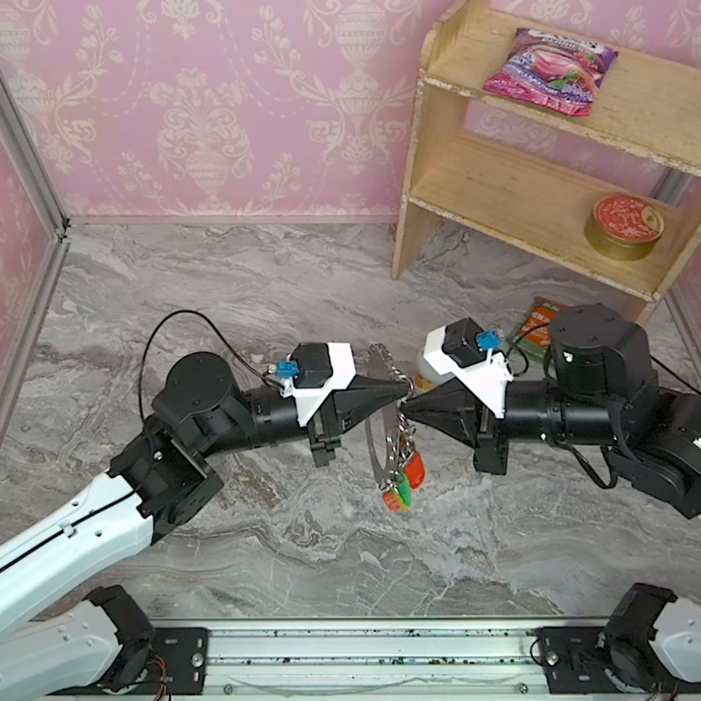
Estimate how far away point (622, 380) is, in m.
0.474
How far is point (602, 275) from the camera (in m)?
0.869
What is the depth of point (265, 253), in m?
1.187
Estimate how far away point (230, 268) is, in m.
1.163
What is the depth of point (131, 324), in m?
1.078
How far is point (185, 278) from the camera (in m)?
1.142
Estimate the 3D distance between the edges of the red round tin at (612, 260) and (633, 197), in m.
0.103
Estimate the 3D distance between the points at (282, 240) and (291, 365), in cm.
71.5
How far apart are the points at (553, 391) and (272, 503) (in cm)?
47.7
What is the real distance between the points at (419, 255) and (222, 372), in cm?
72.4
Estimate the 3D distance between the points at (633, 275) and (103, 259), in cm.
90.8
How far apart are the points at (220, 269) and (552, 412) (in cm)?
74.9
